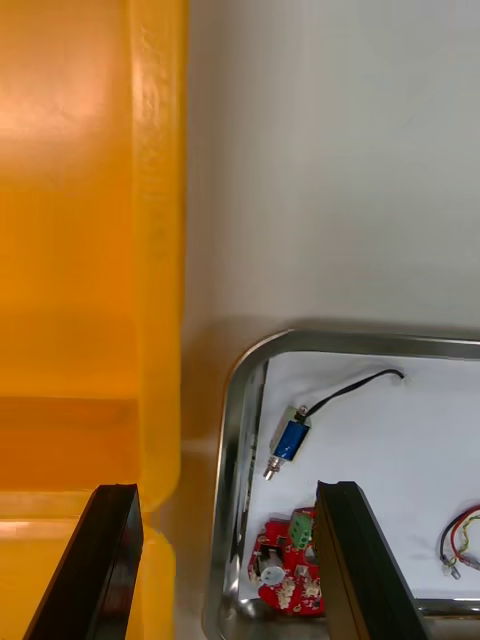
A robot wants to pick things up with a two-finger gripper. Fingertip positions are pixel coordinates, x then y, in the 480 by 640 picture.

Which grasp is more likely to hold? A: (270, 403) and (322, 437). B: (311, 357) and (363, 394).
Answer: A

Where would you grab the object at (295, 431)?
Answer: [[266, 410], [318, 436]]

